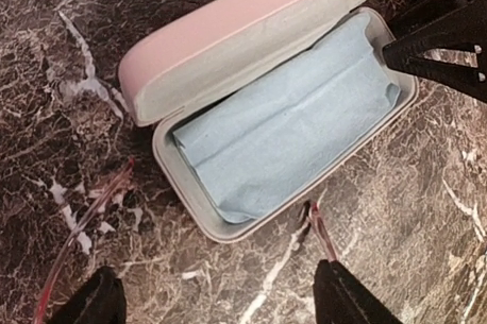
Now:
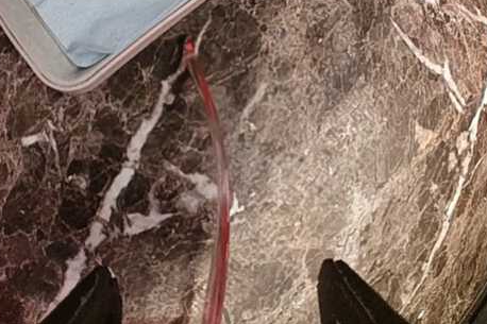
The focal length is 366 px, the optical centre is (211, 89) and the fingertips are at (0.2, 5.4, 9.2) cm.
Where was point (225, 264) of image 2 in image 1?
out of view
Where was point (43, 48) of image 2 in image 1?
[199, 202]
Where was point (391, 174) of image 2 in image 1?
[430, 290]
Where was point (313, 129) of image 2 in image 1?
[384, 263]
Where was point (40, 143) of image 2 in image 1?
[198, 278]
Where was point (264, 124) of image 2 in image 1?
[354, 262]
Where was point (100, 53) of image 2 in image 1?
[247, 215]
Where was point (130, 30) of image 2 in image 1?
[272, 201]
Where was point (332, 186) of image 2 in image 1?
[391, 301]
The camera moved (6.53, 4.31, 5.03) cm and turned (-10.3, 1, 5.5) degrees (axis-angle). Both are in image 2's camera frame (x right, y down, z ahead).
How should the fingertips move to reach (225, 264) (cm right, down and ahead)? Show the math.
Same point in image 1: out of view, so can't triangulate
Estimated depth ~ 14.3 cm
Right of the camera ~ 0.6 cm
Down from the camera ~ 7.4 cm
Offset = (right, down, depth) - fingertips = (0.6, 7.4, 14.3) - (0.2, 5.4, 9.2) = (0.4, 2.0, 5.1) cm
Would closing now pinch that exact spot? no
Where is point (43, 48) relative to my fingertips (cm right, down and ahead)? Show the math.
Same point in image 1: (199, 202)
Lens distortion: too large to triangulate
Estimated depth ~ 12.7 cm
Right of the camera ~ -6.4 cm
Down from the camera ~ -1.6 cm
Offset = (right, down, depth) - fingertips = (-6.4, -1.6, 12.7) - (0.2, 5.4, 9.2) = (-6.6, -7.0, 3.5) cm
Would closing now pinch that exact spot? no
